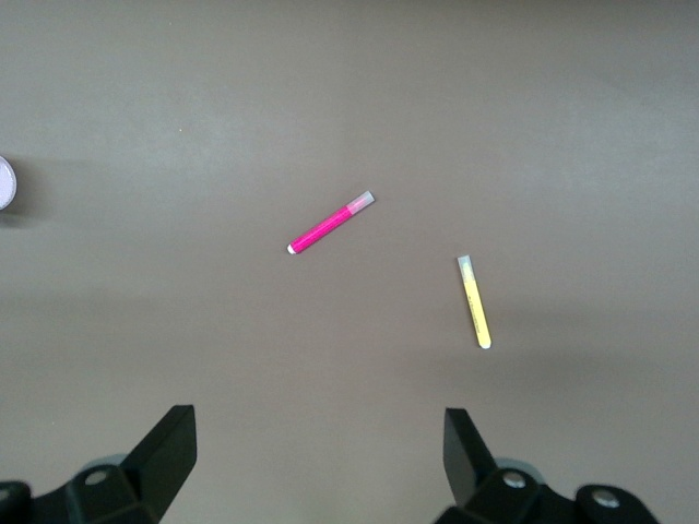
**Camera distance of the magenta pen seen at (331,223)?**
0.571m

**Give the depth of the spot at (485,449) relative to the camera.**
0.120m

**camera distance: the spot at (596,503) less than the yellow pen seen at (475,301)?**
yes

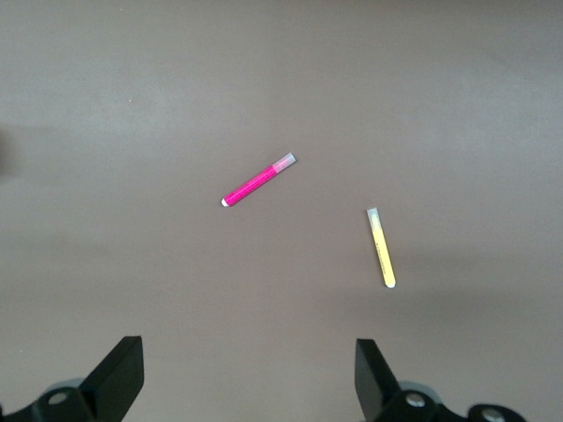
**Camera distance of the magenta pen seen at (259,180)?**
0.571m

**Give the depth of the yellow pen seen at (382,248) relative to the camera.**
0.583m

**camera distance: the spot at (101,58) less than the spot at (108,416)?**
no

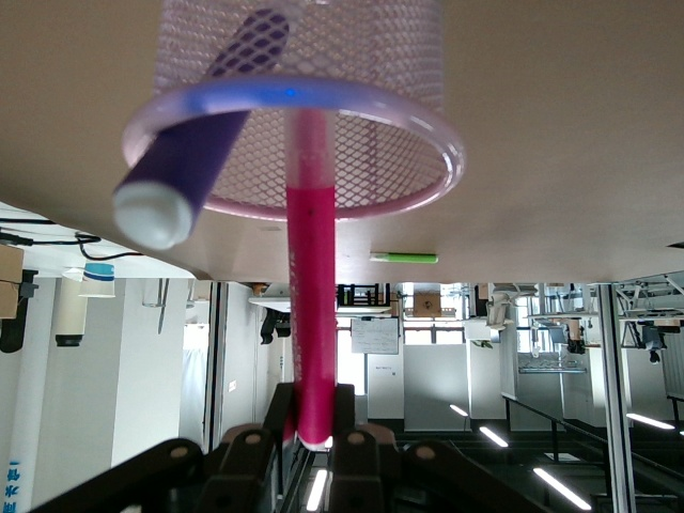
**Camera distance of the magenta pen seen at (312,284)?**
0.129m

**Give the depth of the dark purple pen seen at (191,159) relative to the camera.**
0.083m

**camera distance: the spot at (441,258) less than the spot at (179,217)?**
no

